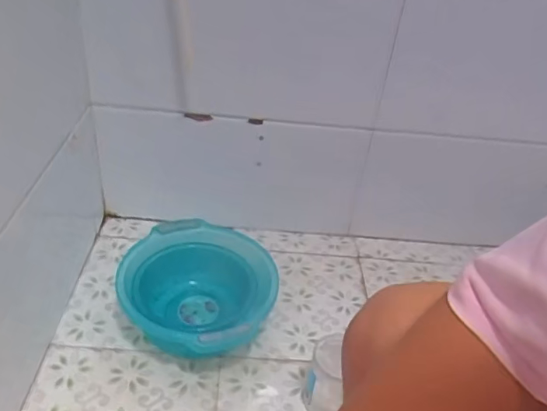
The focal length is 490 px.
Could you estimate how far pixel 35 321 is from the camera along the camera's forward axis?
91.8 cm

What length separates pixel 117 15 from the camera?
3.138 ft

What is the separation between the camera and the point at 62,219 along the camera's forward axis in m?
1.079

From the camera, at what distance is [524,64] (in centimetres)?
104.0

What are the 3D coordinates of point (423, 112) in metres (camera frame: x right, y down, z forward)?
(0.313, -0.193, 1.025)

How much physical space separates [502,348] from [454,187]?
1022 millimetres

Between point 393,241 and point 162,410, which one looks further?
point 393,241

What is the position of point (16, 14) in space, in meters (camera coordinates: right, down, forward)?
(-0.506, -0.376, 0.971)

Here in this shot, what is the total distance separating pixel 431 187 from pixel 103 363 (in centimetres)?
84.3

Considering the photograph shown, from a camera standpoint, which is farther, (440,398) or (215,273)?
(215,273)

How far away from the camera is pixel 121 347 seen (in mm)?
908

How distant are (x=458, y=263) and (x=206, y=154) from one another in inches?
26.34

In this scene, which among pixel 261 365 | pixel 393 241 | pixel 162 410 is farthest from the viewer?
pixel 393 241

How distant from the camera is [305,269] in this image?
1.139 m

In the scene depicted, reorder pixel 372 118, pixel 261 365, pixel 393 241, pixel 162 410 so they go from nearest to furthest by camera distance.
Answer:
1. pixel 162 410
2. pixel 261 365
3. pixel 372 118
4. pixel 393 241

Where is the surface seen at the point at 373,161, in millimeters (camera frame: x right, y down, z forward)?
(234, -103, 1153)

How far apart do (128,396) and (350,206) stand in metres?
0.717

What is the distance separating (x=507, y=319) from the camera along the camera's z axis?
0.263 metres

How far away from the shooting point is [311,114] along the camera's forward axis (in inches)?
40.96

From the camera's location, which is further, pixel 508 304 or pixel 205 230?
pixel 205 230

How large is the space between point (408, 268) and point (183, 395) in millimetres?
605

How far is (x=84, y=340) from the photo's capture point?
915 millimetres

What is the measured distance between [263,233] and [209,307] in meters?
0.296
